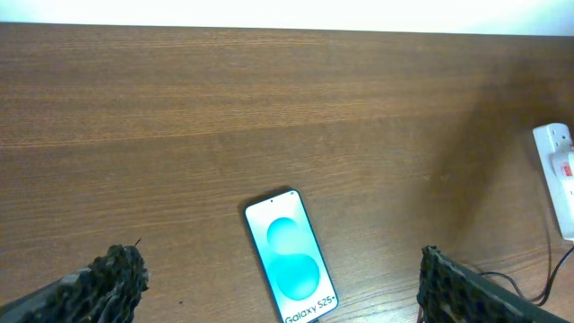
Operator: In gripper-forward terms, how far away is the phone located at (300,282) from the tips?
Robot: 0.183 metres
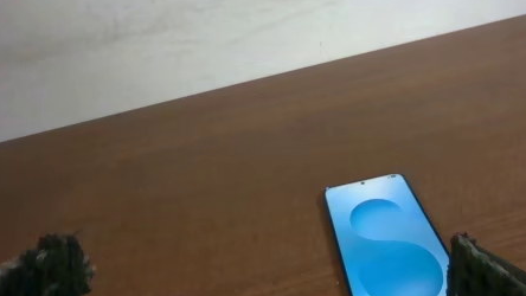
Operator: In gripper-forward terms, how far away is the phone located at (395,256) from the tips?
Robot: 0.140 metres
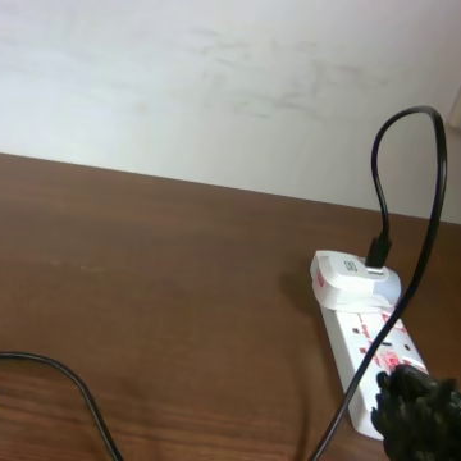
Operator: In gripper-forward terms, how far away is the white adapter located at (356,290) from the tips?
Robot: 0.225 metres
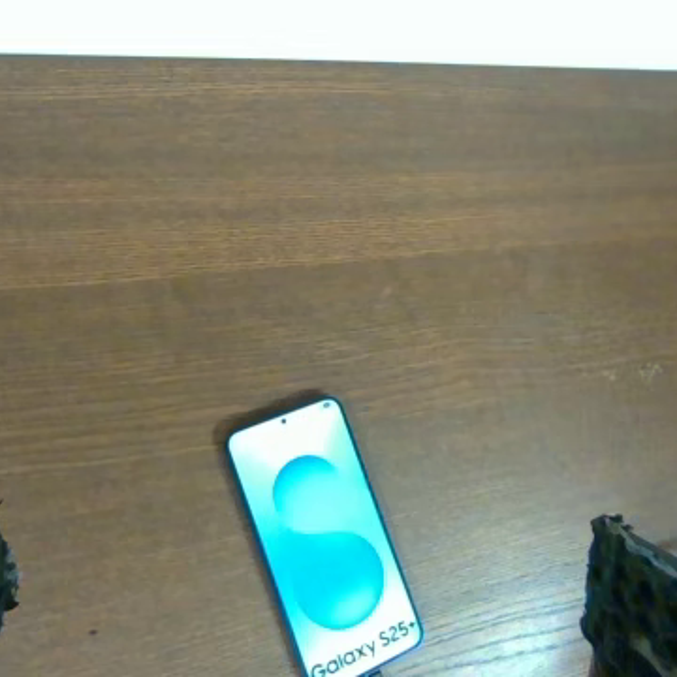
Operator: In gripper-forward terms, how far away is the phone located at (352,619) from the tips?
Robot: 0.175 metres
